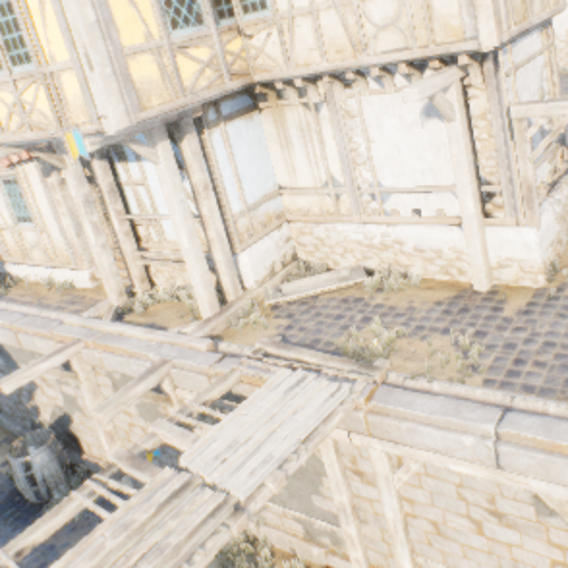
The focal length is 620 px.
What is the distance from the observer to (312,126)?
11325mm

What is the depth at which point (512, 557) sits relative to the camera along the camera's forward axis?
808cm

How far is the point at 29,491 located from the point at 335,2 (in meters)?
11.4

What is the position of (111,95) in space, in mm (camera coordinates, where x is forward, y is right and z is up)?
(8781, -2449, 2727)

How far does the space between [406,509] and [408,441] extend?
53.5 inches

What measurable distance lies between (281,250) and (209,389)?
3813 mm

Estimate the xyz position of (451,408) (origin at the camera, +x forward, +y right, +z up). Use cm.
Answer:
(772, 207, -147)

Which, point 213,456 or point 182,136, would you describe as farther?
point 182,136

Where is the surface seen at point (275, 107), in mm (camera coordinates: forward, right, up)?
(11635, -152, 3449)

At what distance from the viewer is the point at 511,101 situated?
29.8 feet

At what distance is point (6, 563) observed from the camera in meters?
7.52

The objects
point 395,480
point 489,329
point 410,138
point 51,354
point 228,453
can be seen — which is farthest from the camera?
point 51,354

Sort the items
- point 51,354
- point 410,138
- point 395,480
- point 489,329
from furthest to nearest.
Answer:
point 51,354, point 410,138, point 489,329, point 395,480

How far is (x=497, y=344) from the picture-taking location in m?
8.83

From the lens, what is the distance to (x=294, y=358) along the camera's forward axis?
31.9 feet

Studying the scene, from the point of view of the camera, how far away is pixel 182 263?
12549 mm

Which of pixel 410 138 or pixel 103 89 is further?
pixel 410 138

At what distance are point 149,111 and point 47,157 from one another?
3.43 metres

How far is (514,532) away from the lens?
309 inches

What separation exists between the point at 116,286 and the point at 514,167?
8.18 metres

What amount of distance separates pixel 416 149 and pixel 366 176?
1.23 meters

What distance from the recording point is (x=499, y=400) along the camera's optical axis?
25.4 feet

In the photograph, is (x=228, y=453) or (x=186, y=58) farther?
(x=186, y=58)
